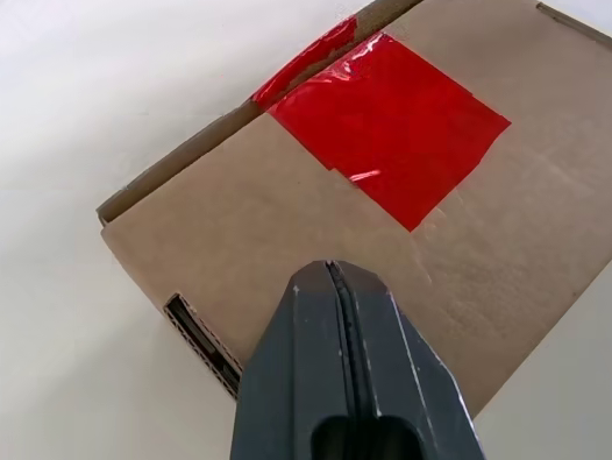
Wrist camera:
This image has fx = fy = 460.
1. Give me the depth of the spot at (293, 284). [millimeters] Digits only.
80
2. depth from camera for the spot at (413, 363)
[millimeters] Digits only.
63
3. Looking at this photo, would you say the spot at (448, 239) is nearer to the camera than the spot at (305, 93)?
yes
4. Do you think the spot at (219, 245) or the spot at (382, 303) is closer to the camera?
spot at (382, 303)
